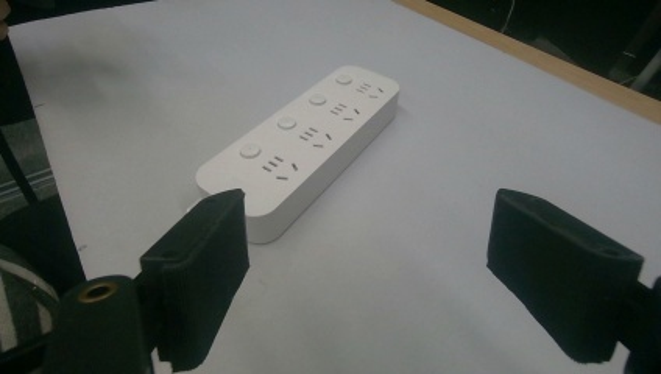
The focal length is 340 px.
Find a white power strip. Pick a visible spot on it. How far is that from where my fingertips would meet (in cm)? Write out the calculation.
Where the fingertips would meet: at (356, 206), depth ~ 11.2 cm
White power strip: at (287, 159), depth ~ 24.6 cm
Forward = object depth - fingertip depth = 24.6 - 11.2 = 13.4 cm
Right of the fingertips ~ -3.9 cm
Down from the fingertips ~ -2.6 cm
Straight-line distance = sqrt(forward**2 + right**2 + down**2) = sqrt(13.4**2 + (-3.9)**2 + (-2.6)**2) = 14.2 cm
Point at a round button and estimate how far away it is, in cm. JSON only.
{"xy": [251, 150], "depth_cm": 24.8}
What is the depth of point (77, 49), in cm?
40.0
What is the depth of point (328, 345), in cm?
19.2
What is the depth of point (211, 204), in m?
0.09
